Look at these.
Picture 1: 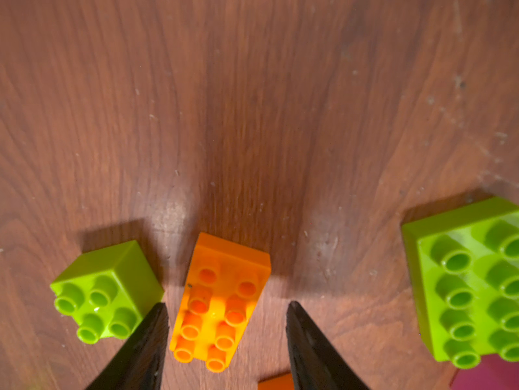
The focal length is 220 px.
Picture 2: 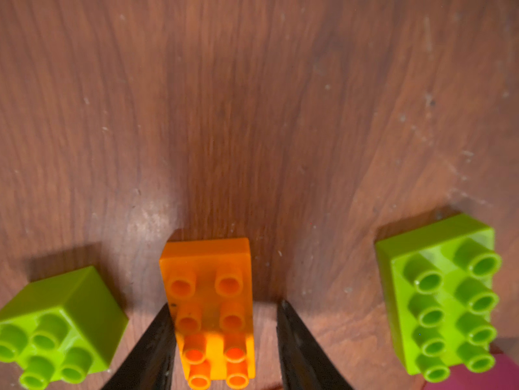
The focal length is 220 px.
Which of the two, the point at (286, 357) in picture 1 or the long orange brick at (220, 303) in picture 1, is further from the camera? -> The point at (286, 357) in picture 1
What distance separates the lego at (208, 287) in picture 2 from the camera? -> 7.6 cm
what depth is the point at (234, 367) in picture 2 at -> 8.8 cm
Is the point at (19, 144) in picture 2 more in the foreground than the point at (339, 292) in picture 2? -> Yes
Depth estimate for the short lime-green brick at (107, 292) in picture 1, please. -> 7.5 cm
